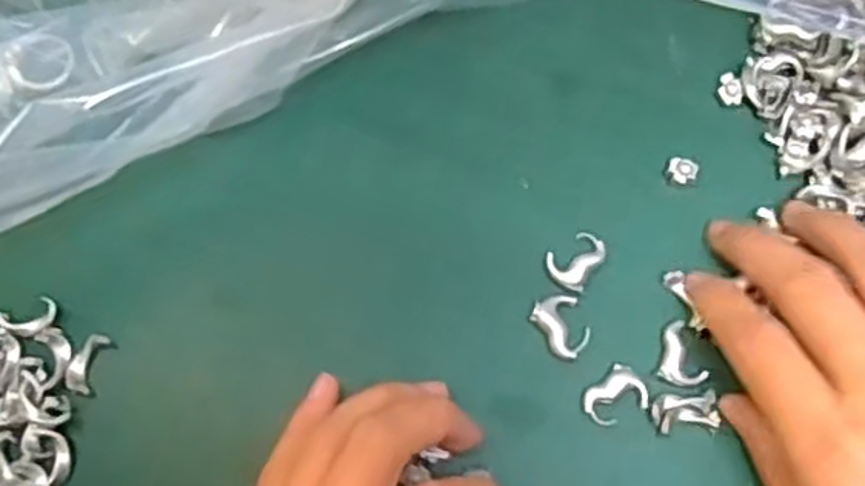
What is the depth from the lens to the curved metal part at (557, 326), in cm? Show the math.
Edges: (549, 296), (574, 359)
Real size parallel to the image plane ≈ 2.1 cm
Apparent size = √((574 − 549)² + (359 − 296)²) = 68 px
Focal length ≈ 930 px
Distance from the camera = focal length × real size ÷ apparent size = 930 × 2.1 ÷ 68 = 28.7 cm
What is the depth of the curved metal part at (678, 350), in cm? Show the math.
Edges: (682, 319), (682, 387)
Real size parallel to the image plane ≈ 2.1 cm
Apparent size = 387 − 319 = 68 px
Distance from the camera = focal length × real size ÷ apparent size = 930 × 2.1 ÷ 68 = 28.7 cm
